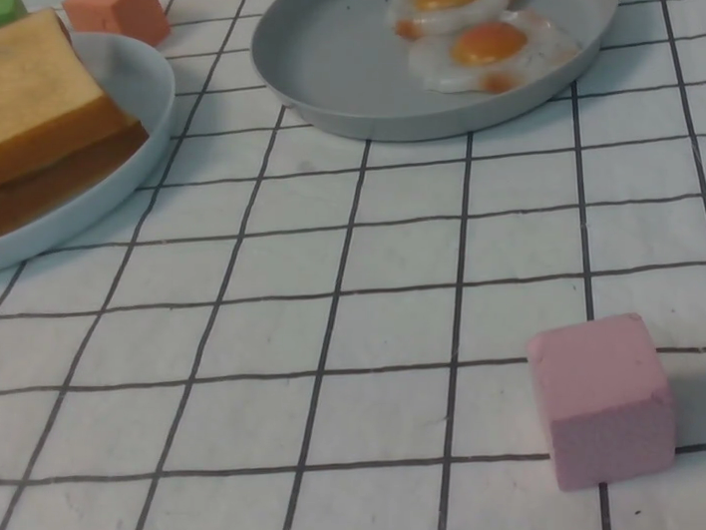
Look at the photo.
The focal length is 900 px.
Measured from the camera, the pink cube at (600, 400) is 0.240 meters away.
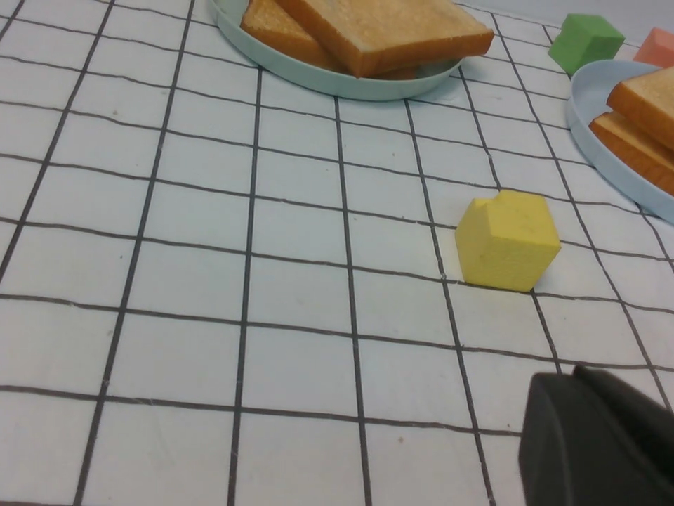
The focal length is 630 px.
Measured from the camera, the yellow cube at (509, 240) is 0.294 meters away.
